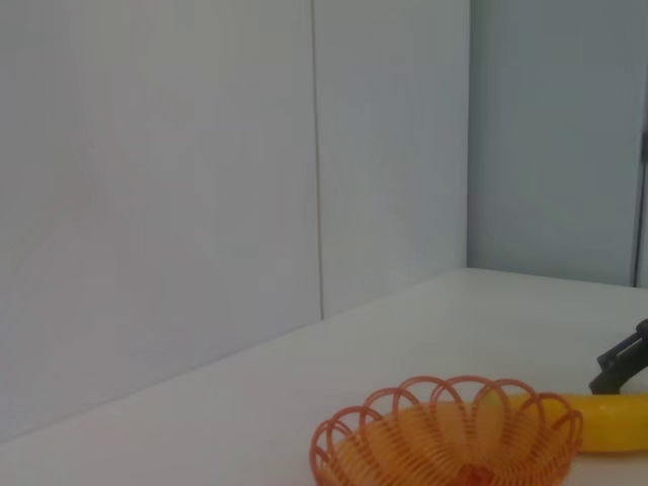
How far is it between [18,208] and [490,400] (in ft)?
1.14

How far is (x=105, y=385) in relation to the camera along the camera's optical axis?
0.50 m

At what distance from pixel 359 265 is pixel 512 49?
1.408 feet

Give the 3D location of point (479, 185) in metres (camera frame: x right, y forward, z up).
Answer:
(0.259, 0.990, 0.096)

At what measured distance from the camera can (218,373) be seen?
0.56m

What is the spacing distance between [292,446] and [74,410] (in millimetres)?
180

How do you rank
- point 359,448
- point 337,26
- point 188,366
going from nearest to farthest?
point 359,448
point 188,366
point 337,26

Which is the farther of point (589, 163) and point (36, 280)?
point (589, 163)

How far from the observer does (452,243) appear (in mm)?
960

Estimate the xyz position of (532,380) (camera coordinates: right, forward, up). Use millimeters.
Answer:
(183, 529, -115)

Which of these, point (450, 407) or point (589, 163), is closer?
point (450, 407)

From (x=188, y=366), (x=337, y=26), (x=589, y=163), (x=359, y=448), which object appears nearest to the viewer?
(x=359, y=448)

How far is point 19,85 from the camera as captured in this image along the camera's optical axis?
0.42 meters

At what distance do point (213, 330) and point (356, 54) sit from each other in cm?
36.5

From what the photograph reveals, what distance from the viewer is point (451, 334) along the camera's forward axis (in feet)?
2.14

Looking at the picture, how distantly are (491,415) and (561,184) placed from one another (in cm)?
61.0

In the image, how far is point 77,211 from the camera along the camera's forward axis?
1.537ft

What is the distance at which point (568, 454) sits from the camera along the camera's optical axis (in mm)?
353

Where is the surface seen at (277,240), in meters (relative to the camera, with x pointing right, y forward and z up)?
(-0.041, 0.647, 0.006)

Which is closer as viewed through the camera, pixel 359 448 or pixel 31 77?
pixel 359 448

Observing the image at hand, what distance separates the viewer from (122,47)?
1.591 feet

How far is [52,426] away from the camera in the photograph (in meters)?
0.47

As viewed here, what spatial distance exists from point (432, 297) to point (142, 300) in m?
0.41
